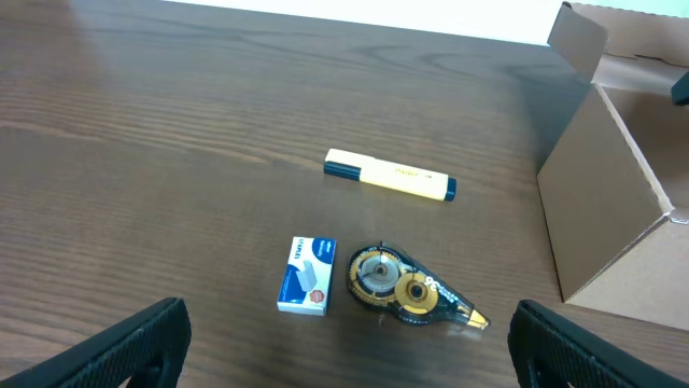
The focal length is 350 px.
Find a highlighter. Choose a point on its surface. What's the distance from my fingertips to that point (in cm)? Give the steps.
Where the fingertips would meet: pixel (343, 318), depth ≈ 9.5 cm
Highlighter: pixel (352, 166), depth ≈ 30.8 cm
Forward = object depth - fingertip depth = 30.8 - 9.5 = 21.3 cm
Right of the fingertips ≈ 0.6 cm
Down from the fingertips ≈ -5.9 cm
Distance = sqrt(forward^2 + right^2 + down^2) = sqrt(21.3^2 + 0.6^2 + (-5.9)^2) = 22.1 cm
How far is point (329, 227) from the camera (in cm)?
27.7
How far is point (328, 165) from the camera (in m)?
0.311
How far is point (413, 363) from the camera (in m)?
0.211
